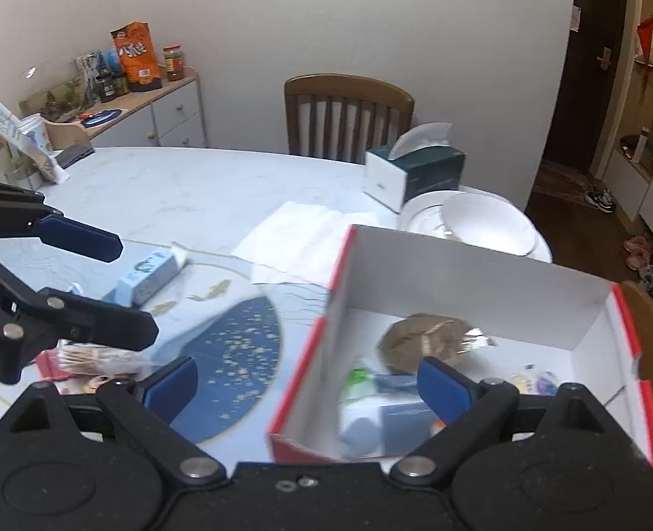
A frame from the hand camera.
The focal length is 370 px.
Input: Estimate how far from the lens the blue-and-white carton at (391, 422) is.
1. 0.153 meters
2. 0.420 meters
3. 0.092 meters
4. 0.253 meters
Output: 4.
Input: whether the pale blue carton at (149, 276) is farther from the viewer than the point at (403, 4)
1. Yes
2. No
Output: 2.
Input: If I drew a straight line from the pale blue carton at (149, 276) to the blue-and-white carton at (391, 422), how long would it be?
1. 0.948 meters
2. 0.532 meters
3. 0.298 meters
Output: 3.
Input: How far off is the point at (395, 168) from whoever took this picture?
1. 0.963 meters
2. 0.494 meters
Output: 2.
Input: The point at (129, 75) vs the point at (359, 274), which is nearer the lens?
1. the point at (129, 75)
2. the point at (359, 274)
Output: 2.
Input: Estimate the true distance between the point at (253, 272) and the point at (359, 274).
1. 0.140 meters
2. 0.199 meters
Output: 1.
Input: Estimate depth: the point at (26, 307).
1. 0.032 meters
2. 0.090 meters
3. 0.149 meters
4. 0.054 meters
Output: 2.
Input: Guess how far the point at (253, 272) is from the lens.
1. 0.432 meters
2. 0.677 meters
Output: 1.
